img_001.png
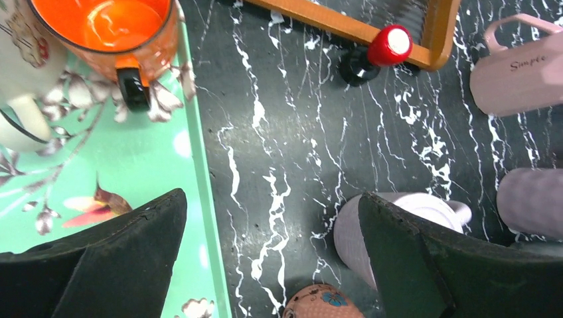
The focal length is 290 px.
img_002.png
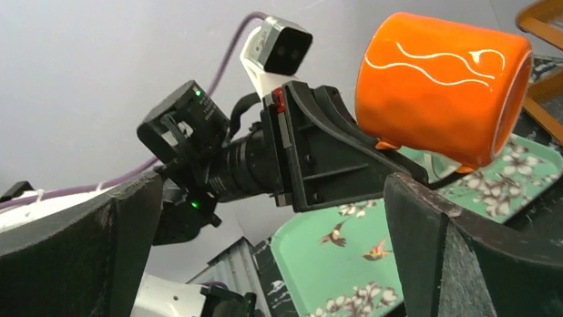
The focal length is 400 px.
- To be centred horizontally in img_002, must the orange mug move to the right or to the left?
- Left.
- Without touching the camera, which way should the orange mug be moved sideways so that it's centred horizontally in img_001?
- Right.
